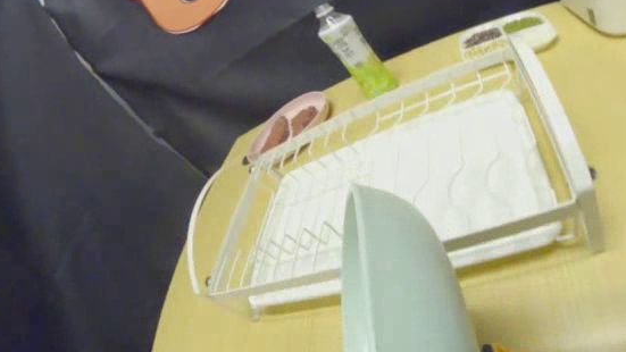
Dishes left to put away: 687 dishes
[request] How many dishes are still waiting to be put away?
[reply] There are 687 dishes left to put away.
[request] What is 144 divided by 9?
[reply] 16
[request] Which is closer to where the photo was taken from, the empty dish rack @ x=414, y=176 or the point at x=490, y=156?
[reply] point at x=490, y=156
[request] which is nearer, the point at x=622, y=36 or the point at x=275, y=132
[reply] point at x=622, y=36
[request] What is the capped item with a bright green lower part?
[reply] A squeeze pouch or bottle
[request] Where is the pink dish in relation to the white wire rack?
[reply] The pink dish is on the table right next to the rack, just beyond its far side.
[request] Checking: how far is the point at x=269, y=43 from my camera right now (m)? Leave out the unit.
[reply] 0.888
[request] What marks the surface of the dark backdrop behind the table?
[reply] The dark backdrop has creases and folds in it.
